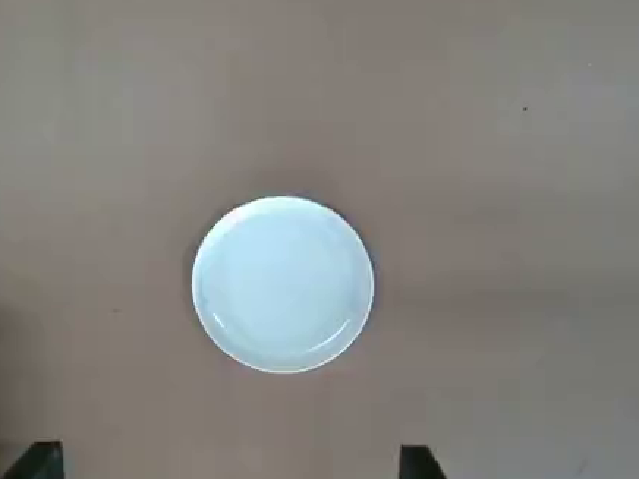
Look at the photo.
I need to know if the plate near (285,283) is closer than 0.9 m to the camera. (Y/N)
Y

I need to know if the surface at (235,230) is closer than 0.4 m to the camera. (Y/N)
N

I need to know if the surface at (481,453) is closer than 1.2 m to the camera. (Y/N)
Y

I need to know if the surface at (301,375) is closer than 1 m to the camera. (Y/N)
Y

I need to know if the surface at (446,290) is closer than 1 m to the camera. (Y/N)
Y

